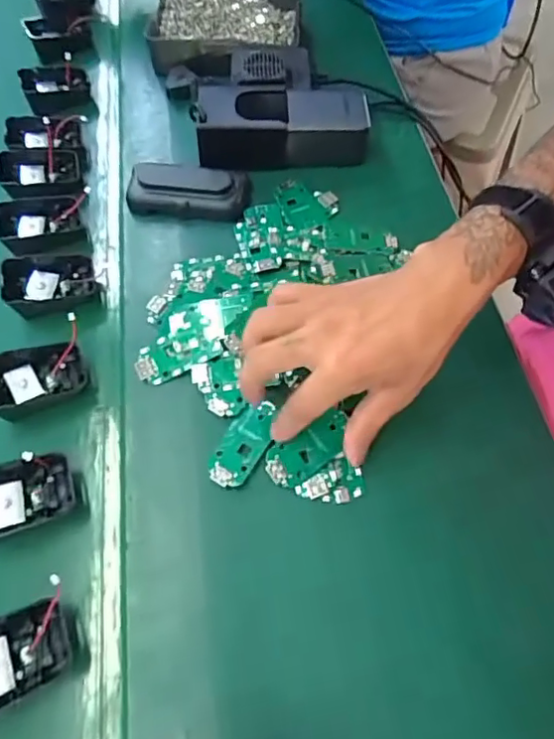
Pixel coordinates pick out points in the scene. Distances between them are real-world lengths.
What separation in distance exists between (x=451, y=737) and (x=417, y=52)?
0.70m

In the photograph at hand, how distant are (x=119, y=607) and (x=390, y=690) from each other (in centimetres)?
17.1

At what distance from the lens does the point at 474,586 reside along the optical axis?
40.8 cm

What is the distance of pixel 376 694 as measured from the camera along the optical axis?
389 millimetres

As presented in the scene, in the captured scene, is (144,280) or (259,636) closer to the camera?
(259,636)

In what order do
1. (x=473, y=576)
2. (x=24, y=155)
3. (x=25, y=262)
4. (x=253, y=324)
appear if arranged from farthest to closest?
(x=24, y=155) > (x=25, y=262) > (x=473, y=576) > (x=253, y=324)

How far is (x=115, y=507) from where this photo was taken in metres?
0.41

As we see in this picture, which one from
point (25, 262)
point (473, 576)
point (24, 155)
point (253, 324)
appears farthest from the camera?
point (24, 155)

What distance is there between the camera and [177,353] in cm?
43.5

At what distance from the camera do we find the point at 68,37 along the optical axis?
0.59m

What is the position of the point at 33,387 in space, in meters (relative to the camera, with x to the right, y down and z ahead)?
(-0.178, 0.009, 0.432)

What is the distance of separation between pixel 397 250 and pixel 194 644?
31.7cm

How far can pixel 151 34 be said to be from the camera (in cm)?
55.1

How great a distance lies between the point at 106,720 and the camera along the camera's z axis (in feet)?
1.21

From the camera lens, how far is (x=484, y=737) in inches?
14.55

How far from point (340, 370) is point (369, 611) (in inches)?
6.66

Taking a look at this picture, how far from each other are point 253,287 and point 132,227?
13.4 centimetres

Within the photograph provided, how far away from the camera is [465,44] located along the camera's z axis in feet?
2.28

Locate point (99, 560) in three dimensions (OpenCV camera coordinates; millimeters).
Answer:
(-113, 116, 400)

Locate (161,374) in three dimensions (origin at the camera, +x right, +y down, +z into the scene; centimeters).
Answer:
(-8.6, 0.0, 43.6)

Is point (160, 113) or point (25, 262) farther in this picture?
point (160, 113)

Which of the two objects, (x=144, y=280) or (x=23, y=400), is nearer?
(x=23, y=400)

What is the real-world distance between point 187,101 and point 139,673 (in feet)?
1.60
